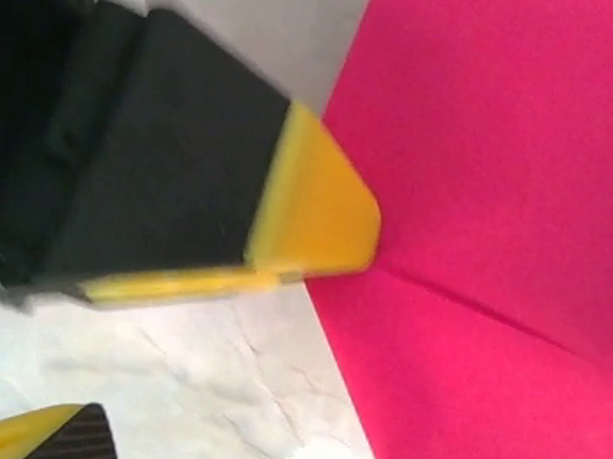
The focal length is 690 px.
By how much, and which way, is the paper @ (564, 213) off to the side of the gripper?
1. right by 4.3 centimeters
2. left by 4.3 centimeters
1. right by 4.3 centimeters
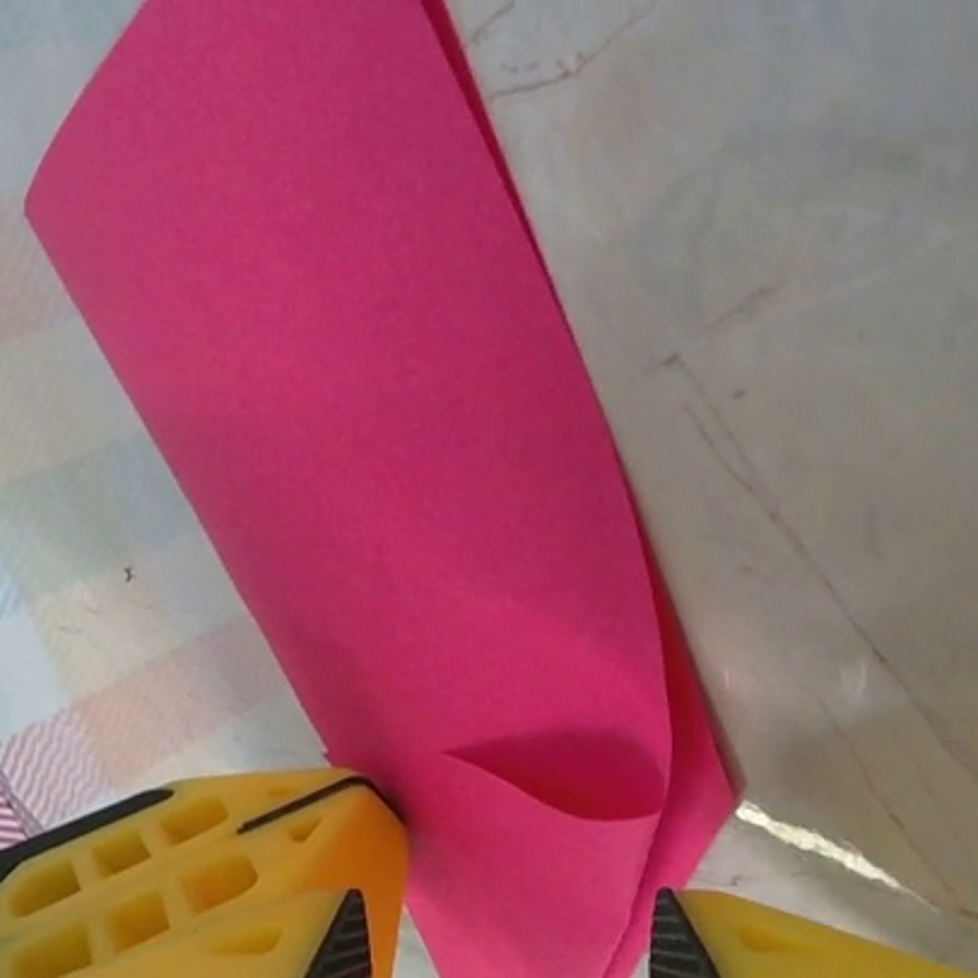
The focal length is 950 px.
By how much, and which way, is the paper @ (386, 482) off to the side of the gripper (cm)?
Left by 1.5 centimeters
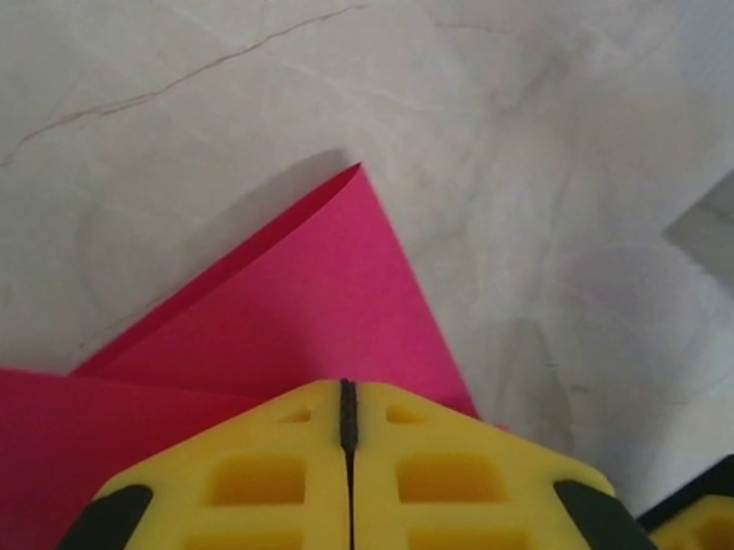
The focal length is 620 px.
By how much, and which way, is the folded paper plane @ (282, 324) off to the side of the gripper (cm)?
Left by 1.0 centimeters
